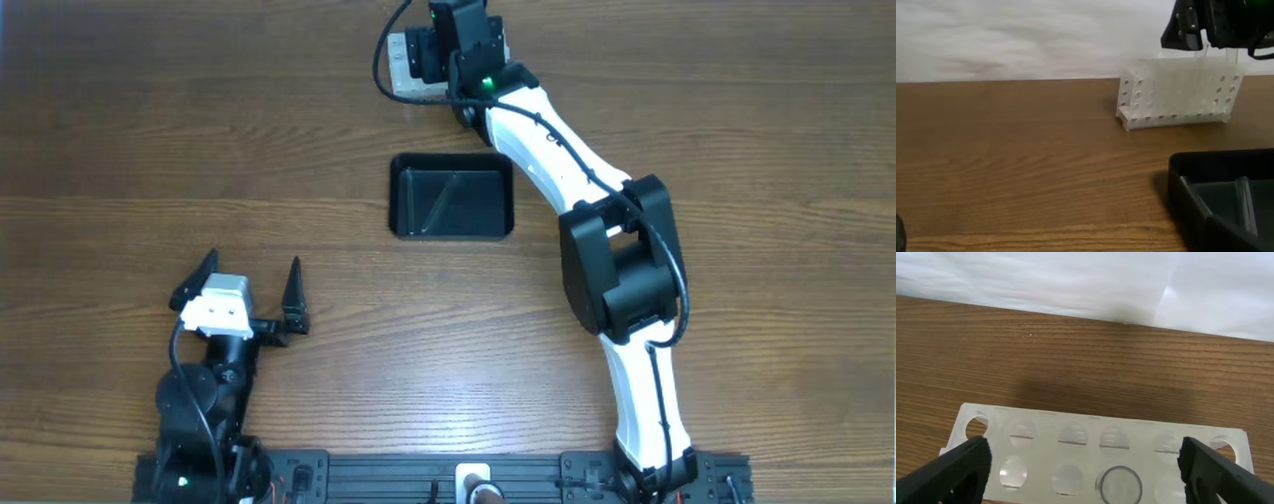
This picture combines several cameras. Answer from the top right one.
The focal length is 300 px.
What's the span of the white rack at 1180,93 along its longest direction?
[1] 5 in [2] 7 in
2

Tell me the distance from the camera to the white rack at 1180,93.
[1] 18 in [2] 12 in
1

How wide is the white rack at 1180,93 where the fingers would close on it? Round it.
4 in

